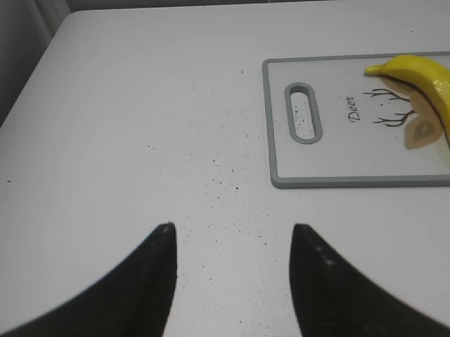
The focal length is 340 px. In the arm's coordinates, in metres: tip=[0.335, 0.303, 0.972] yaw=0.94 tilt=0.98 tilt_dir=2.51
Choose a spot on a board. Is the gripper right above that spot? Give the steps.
Board: pixel (337, 181)
Going straight down, the gripper lands: below the picture
Gap right in the picture ≈ 0.119 m
Gap up in the picture ≈ 0.161 m
Picture right, in the arm's axes = (cos(yaw), sin(yaw)) = (cos(0.94), sin(0.94)) = (0.590, 0.808)
Picture up, in the arm's axes = (-sin(yaw), cos(yaw)) = (-0.808, 0.590)
Move = gap right · picture right + gap up · picture up = 0.119 · (0.590, 0.808) + 0.161 · (-0.808, 0.590) = (-0.060, 0.191) m
Target = tip + move = (0.335, 0.303) + (-0.060, 0.191) = (0.275, 0.494) m
Distance to move = √((-0.060)² + 0.191²) = 0.200 m
Lined up (within 0.02 m)? 0.200 ≥ 0.02, so no
